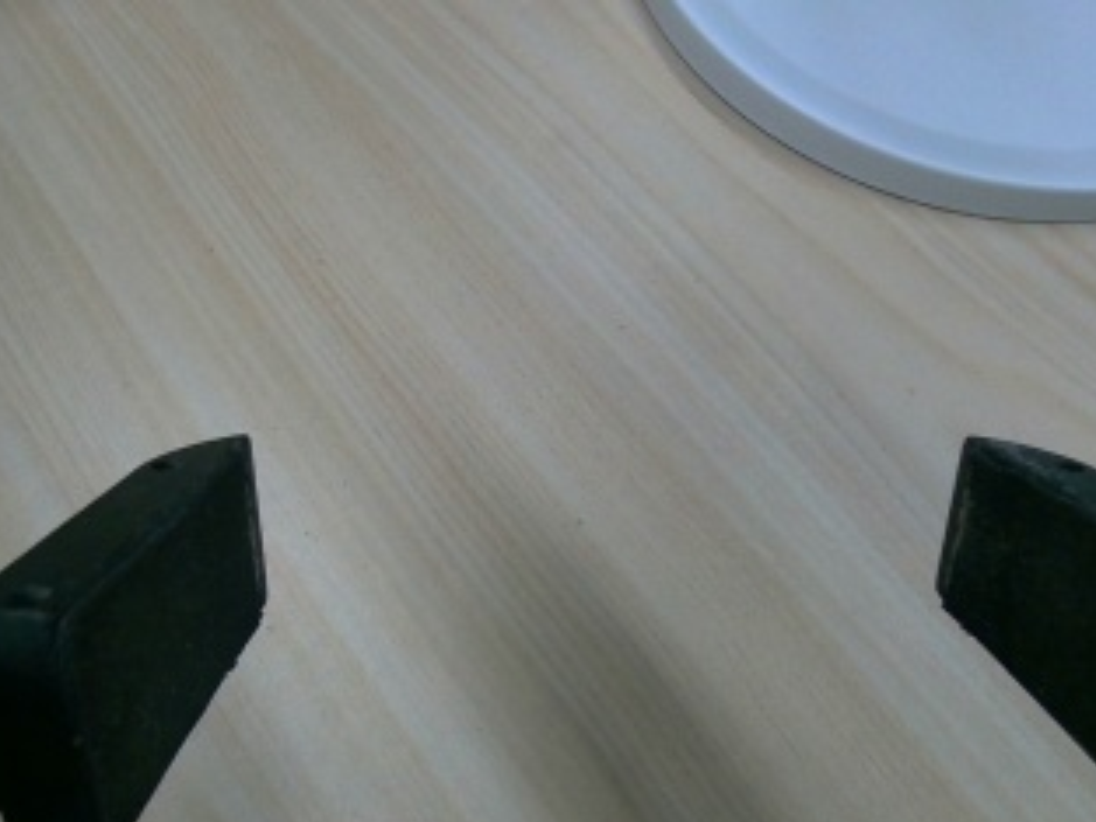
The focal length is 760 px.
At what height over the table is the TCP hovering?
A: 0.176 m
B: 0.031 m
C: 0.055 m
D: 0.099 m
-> C
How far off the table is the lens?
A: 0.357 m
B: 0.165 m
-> B
